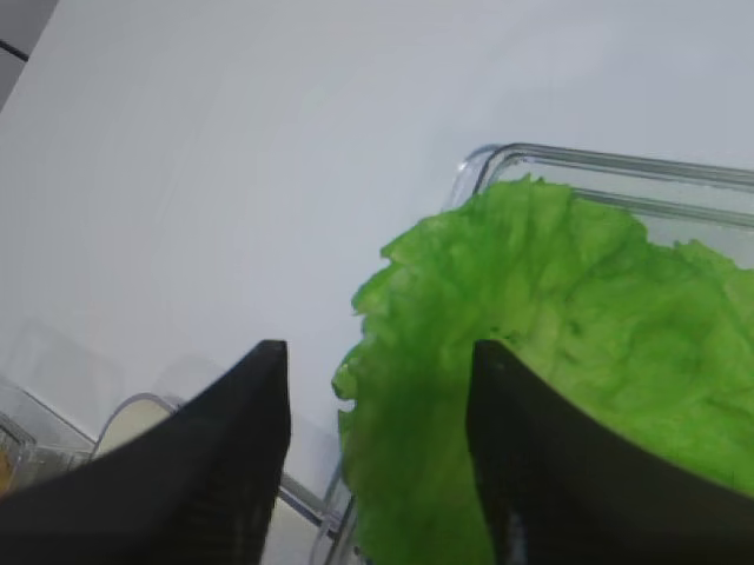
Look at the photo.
The range from the camera to the lettuce is 15 cm.
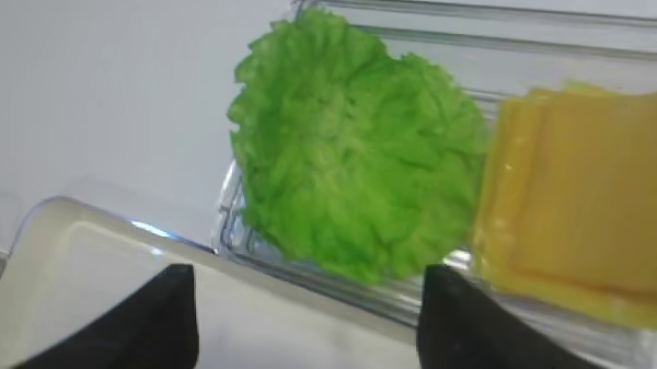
The range from the camera to the lettuce is 26 cm.
